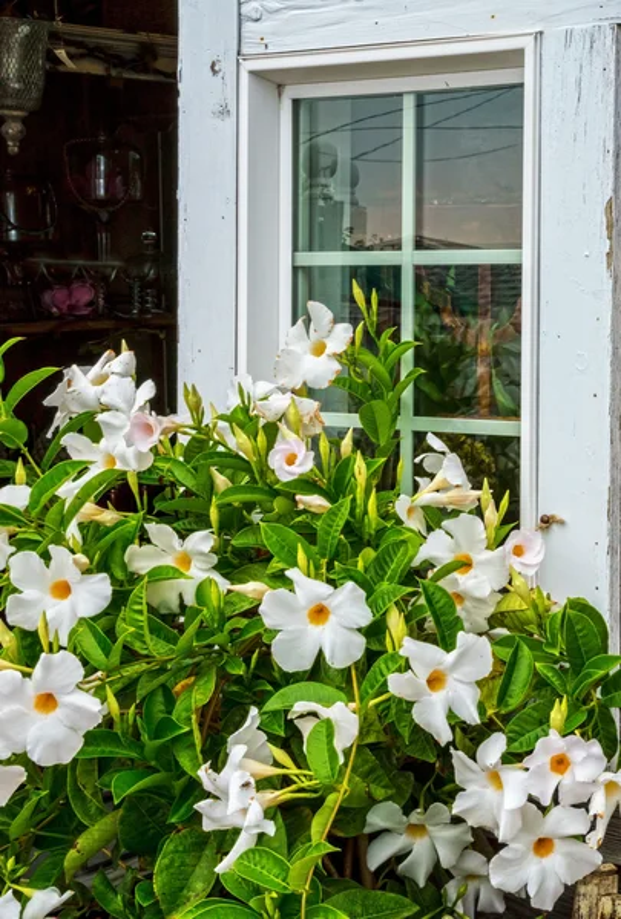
**Tell me the width of the glassware on shelf located at [103, 181] in the real world.**
13 centimeters

**Tell me the width of the white flower with yellow center located at [443, 682] in the real world.**
8 centimeters

**Which one's nearer, the glassware on shelf located at [103, 181] or the white flower with yellow center located at [443, 682]?**
The white flower with yellow center

**If you measured the glassware on shelf located at [103, 181] with a tape, what would you get along its longest side?**
22 centimeters

